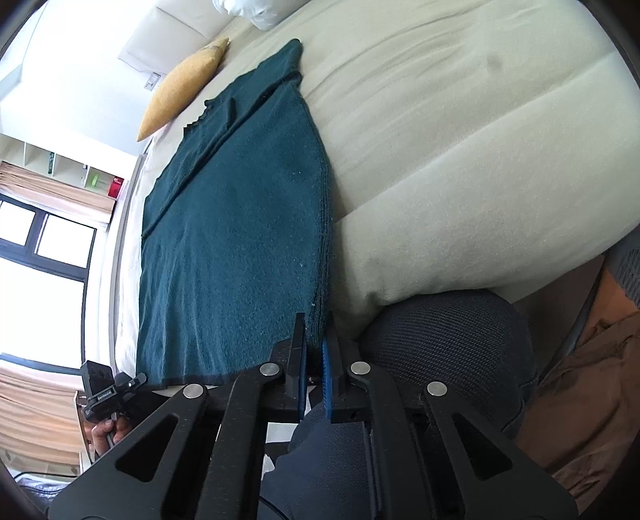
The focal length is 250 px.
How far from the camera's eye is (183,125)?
61.4 cm

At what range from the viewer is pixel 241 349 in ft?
0.67

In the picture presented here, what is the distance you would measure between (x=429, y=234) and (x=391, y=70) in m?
0.19

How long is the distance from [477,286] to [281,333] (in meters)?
0.14

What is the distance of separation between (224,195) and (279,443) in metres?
0.34

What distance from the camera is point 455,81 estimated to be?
14.5 cm

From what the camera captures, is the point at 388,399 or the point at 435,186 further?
the point at 435,186

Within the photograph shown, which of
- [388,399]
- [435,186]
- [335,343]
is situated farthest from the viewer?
[435,186]

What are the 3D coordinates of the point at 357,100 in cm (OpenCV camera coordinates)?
(4.2, -15.4, 20.8)

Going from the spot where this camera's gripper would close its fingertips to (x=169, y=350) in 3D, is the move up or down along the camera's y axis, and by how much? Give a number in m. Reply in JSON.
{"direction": "down", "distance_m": 0.094}

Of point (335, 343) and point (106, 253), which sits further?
point (106, 253)

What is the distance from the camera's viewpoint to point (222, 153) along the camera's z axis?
0.35 m

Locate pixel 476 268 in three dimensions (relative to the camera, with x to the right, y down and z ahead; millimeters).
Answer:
(88, 6, 114)

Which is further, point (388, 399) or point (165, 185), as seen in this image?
point (165, 185)

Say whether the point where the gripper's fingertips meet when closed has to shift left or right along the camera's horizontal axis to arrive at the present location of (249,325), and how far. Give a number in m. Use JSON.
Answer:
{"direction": "left", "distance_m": 0.058}

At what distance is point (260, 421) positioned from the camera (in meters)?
0.06

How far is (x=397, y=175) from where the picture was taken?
0.17 m

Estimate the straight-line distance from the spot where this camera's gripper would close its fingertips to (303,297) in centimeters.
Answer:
4.9

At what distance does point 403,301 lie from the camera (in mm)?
145

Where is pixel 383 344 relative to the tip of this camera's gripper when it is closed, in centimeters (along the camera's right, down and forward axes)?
(3.8, 1.4, 0.4)

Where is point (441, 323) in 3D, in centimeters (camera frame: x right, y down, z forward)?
(6.8, 3.5, 11.8)

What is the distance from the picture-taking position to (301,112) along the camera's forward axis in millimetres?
251

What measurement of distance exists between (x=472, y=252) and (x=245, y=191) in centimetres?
24.6

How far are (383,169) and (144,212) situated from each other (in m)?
0.66

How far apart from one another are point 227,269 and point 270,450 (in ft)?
0.82

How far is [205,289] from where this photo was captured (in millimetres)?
271

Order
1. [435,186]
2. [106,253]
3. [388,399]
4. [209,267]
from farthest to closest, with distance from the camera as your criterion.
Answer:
[106,253]
[209,267]
[435,186]
[388,399]
